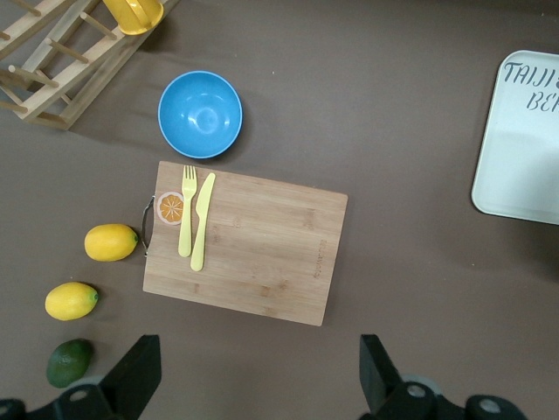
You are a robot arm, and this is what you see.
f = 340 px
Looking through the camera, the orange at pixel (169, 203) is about 0.587 meters away.
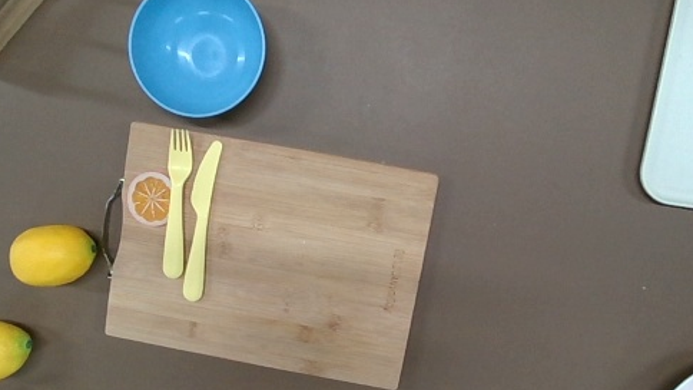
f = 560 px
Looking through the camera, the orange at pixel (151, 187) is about 0.590 meters away.
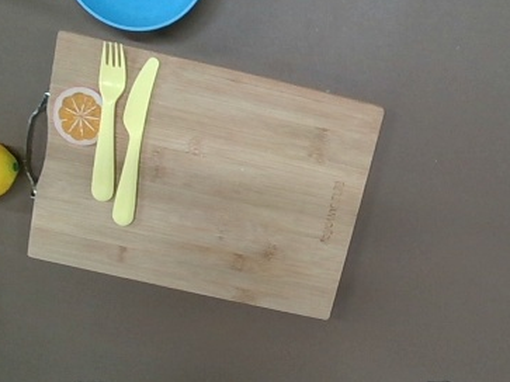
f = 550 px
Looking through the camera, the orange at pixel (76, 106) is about 0.538 meters away.
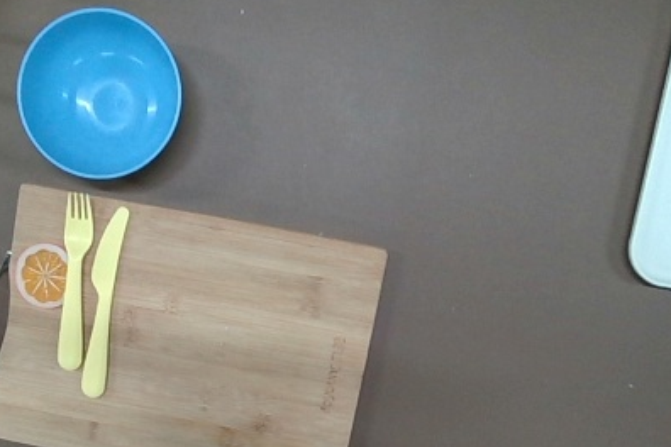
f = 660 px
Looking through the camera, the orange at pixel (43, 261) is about 0.585 meters away.
